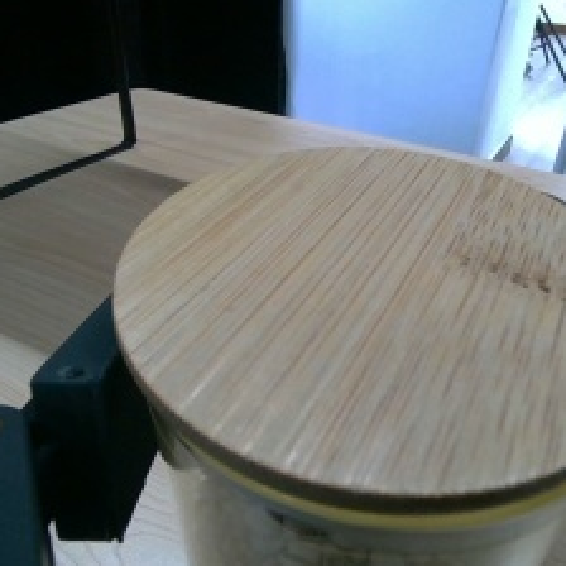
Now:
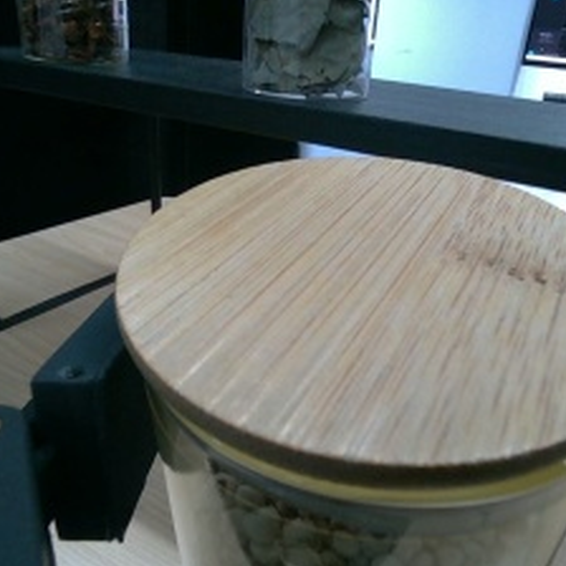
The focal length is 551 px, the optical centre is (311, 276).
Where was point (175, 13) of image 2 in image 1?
out of view
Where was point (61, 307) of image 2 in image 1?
[24, 191]
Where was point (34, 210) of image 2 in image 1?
hidden
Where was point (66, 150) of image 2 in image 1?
[34, 59]
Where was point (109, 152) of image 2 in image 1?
[81, 61]
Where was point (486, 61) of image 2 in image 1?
out of view
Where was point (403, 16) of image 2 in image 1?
out of view
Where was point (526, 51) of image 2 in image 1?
out of view
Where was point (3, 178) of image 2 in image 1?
out of view
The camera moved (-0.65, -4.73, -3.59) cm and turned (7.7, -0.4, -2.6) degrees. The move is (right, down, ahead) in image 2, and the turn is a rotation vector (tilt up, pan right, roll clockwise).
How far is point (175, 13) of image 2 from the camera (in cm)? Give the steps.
Match in image 1: out of view, so can't triangulate
Depth ≈ 154.8 cm
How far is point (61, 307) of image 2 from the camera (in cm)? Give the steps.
Match in image 1: (24, 191)
Lens distortion: small
With the camera's turn undone = (24, 191) rotated by (-7.7, 0.4, 2.6) degrees = (35, 253)
Parallax in y = 253 − 307 = -54 px
Pixels from centre = 253 − 276 = -23 px
Depth = (focal length × move down − pixels from centre × move ahead) ÷ parallax = (551 × (-4.73) − (-23) × (-3.59)) ÷ (-54) = (-2606.23 − 82.57) ÷ (-54) = -2688.8 ÷ (-54) = 49.8 cm
